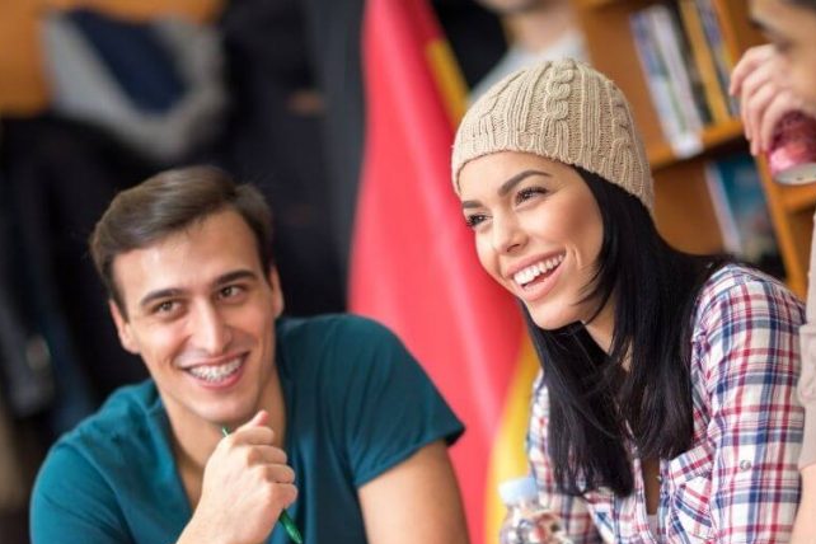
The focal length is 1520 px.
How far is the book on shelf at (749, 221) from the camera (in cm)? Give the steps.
Endpoints: (740, 151), (774, 276)
True span ≈ 31.2 cm
Span in pixels = √((774 - 740)² + (276 - 151)²) = 130 px
Distance = focal length · true span / span in pixels = 1520 · 31.2 / 130 = 364.8 cm
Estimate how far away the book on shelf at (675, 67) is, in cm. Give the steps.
Endpoints: (655, 4), (695, 130)
True span ≈ 31.1 cm
Span in pixels = √((695 - 655)² + (130 - 4)²) = 132 px
Distance = focal length · true span / span in pixels = 1520 · 31.1 / 132 = 358.1 cm
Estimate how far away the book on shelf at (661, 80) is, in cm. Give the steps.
Endpoints: (646, 8), (687, 155)
True span ≈ 36.5 cm
Span in pixels = √((687 - 646)² + (155 - 8)²) = 153 px
Distance = focal length · true span / span in pixels = 1520 · 36.5 / 153 = 362.6 cm
